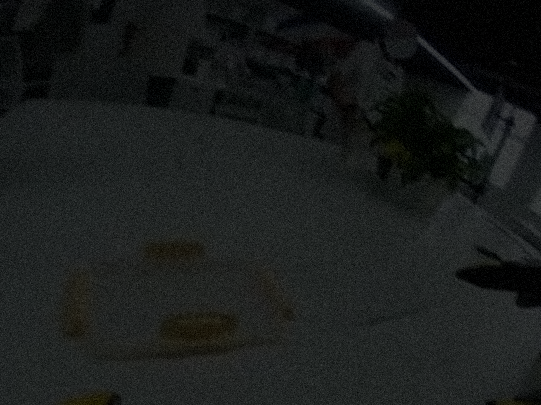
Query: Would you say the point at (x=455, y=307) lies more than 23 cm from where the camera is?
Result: Yes.
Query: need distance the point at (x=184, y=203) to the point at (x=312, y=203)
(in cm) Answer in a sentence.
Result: I'd say 26.0 cm.
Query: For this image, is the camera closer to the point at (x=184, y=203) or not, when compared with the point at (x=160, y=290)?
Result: No.
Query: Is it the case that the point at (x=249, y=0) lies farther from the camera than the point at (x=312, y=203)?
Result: Yes.
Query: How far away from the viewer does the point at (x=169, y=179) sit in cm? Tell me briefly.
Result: Roughly 50.4 cm from the viewpoint.
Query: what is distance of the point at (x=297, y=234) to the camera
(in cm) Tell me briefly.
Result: About 46.3 cm.
